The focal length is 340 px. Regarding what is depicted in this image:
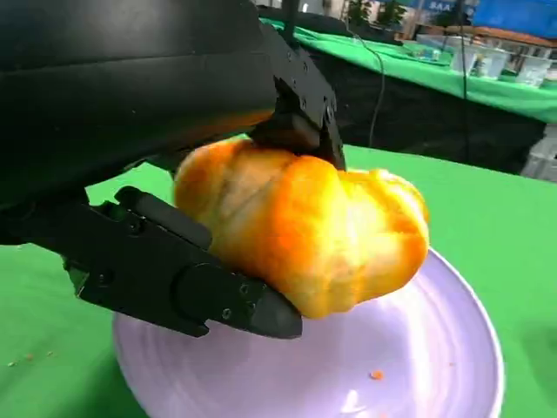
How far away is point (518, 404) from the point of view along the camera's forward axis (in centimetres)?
16.7

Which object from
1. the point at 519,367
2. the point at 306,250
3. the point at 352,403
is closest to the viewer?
the point at 306,250

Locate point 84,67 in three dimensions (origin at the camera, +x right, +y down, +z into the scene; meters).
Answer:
(-0.032, -0.023, 0.055)

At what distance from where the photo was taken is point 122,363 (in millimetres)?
133

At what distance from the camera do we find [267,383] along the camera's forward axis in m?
0.155

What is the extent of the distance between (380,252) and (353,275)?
13 millimetres

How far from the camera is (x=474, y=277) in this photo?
25.4 cm

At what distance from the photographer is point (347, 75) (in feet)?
2.632

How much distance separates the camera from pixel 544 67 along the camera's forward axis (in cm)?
75.2

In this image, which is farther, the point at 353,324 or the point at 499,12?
the point at 499,12

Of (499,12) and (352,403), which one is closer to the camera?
(352,403)

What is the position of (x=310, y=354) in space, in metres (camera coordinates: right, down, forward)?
(0.014, 0.073, 0.172)

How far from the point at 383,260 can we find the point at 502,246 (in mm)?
239

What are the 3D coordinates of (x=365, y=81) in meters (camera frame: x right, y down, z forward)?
(0.191, -0.302, 0.799)

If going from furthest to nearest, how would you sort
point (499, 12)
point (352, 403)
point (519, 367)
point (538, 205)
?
1. point (499, 12)
2. point (538, 205)
3. point (519, 367)
4. point (352, 403)

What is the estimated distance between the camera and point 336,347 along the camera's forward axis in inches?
7.02

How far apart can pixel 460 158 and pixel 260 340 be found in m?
0.815

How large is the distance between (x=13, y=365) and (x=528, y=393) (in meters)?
0.246

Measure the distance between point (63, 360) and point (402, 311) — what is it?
0.179m

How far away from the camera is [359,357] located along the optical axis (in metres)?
0.175

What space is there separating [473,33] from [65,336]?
3.313 feet

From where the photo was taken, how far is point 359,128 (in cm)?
85.0
